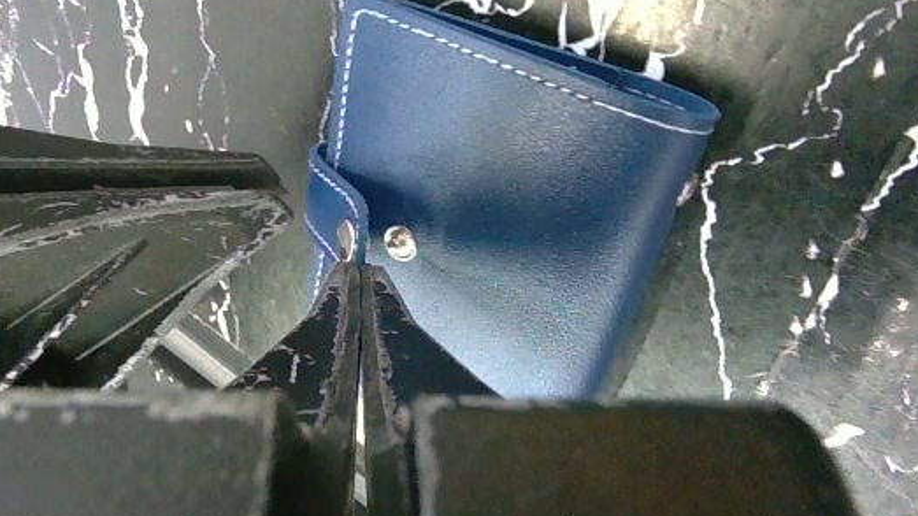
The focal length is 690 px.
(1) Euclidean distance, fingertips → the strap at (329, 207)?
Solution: roughly 1 inch
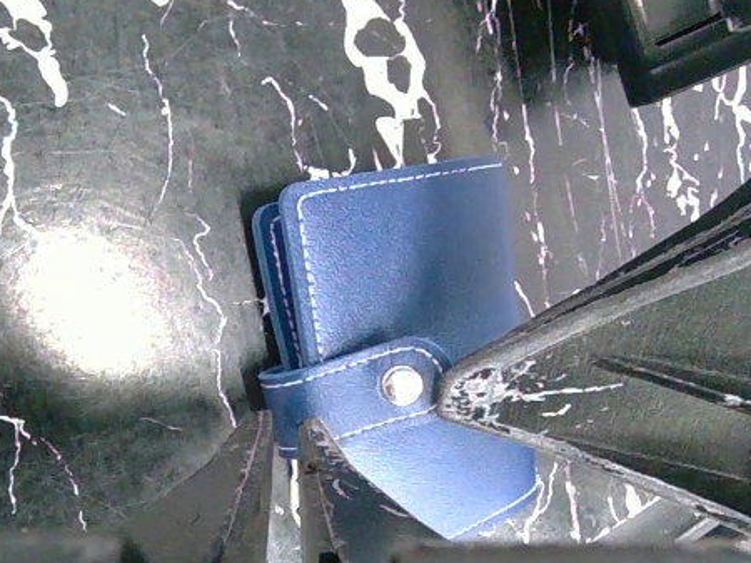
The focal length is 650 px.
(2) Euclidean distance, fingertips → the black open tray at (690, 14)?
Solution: roughly 6 inches
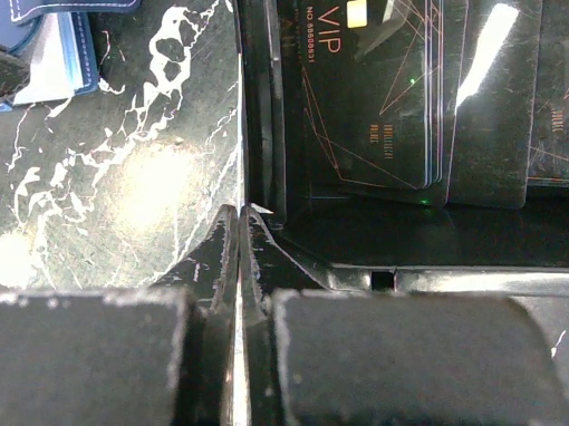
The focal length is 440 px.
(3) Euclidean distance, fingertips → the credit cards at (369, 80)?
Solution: roughly 3 inches
